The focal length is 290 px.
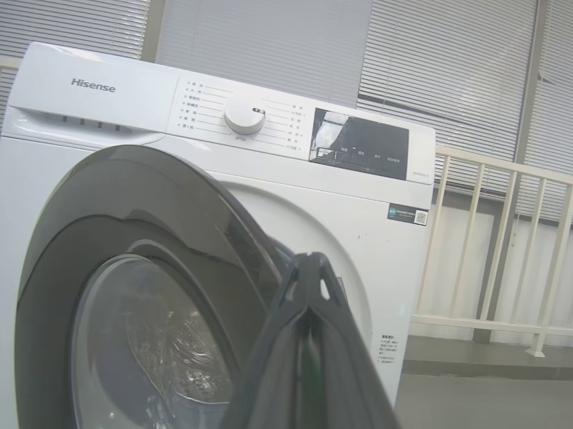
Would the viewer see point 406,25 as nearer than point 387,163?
No

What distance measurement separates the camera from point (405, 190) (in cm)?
41.8

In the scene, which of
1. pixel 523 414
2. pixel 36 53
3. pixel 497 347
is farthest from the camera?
pixel 497 347

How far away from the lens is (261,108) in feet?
1.276

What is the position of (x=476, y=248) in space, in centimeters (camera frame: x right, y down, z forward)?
(75.1, 13.5, 110.4)

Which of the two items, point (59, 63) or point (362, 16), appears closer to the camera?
point (59, 63)

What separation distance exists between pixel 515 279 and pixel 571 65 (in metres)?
0.913

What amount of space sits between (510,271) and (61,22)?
6.123 ft

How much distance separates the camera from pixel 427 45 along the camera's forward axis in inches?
40.97

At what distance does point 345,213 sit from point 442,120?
902 mm

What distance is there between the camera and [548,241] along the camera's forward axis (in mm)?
1085

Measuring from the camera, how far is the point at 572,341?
4.023 feet

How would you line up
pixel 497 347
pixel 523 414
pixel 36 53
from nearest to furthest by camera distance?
pixel 36 53, pixel 523 414, pixel 497 347

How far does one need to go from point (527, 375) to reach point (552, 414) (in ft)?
0.864

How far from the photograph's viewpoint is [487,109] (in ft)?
3.492

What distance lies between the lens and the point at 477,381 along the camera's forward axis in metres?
1.155

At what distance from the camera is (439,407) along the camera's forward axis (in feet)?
3.257

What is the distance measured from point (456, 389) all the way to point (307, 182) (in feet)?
3.907

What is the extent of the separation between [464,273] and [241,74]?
44.86 inches

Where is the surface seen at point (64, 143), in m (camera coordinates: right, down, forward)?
(-0.277, -0.089, 0.388)

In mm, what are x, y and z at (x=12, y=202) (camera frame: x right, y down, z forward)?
(-330, -14, 378)

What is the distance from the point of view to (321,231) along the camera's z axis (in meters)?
0.397
